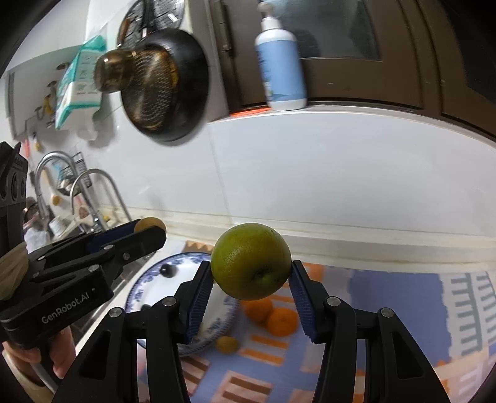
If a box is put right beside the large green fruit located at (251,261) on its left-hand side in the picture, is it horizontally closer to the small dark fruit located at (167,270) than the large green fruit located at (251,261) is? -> Yes
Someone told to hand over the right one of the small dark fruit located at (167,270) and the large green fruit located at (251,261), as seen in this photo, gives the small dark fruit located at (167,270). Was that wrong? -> Yes
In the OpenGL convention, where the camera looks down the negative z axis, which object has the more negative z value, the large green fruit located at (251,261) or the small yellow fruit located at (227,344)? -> The small yellow fruit
